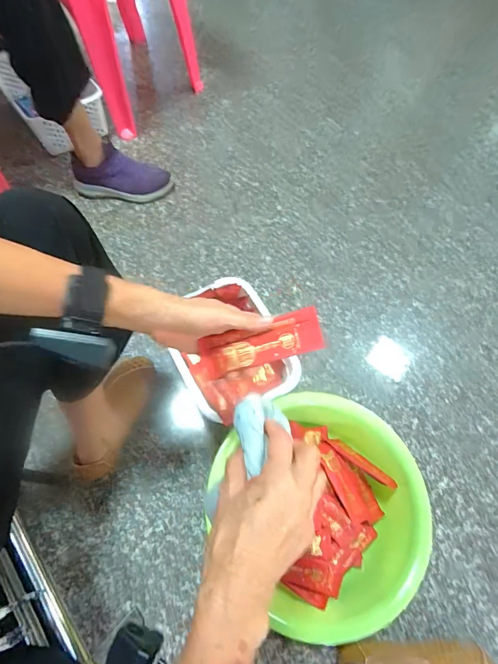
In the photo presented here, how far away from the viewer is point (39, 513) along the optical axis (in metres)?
0.574

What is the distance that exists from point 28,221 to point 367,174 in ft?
2.777

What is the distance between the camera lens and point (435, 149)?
991 millimetres

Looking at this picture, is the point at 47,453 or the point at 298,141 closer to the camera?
the point at 47,453

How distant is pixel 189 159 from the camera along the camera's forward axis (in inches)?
37.68

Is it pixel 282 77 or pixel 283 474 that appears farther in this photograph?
pixel 282 77

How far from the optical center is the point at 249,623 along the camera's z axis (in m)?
0.212

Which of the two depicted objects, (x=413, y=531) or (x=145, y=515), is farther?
(x=145, y=515)

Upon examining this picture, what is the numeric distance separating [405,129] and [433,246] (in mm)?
429

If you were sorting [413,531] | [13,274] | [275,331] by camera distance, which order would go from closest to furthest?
[13,274], [275,331], [413,531]

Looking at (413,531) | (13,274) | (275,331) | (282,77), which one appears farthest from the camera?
(282,77)

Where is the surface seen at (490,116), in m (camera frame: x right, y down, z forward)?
(0.703, -0.623, 1.048)

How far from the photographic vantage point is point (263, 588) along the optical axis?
0.746ft

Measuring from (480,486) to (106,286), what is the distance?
2.311 ft

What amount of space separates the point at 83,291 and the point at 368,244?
0.716 m

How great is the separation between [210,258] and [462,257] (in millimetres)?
601

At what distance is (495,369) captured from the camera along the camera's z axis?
0.717 metres

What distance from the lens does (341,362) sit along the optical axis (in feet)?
2.333

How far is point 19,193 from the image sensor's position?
0.381 metres

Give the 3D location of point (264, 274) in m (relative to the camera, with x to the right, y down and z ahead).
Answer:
(0.036, -0.132, 0.808)

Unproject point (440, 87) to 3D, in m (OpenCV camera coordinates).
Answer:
(0.615, -0.782, 1.161)

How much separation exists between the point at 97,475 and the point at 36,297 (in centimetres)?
43.4

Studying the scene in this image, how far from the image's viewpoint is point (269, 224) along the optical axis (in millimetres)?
874
